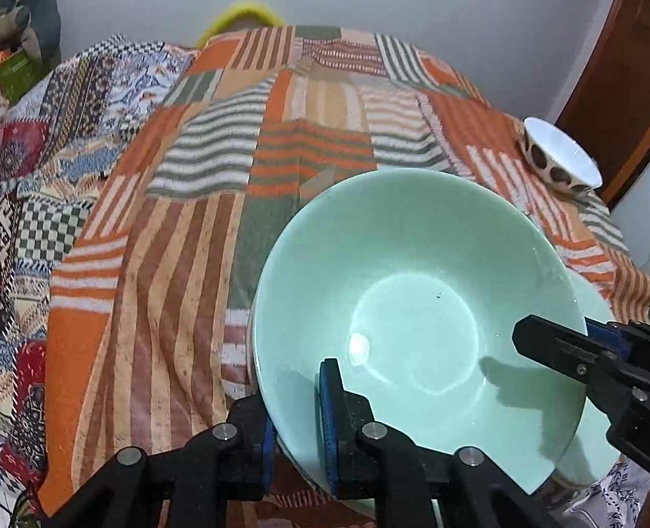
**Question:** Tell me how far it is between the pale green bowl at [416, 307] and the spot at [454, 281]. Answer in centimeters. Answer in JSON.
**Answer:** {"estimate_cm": 2.6}

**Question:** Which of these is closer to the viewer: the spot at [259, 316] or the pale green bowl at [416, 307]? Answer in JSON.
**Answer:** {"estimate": "spot at [259, 316]"}

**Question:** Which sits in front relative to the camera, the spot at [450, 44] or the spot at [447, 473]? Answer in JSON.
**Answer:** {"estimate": "spot at [447, 473]"}

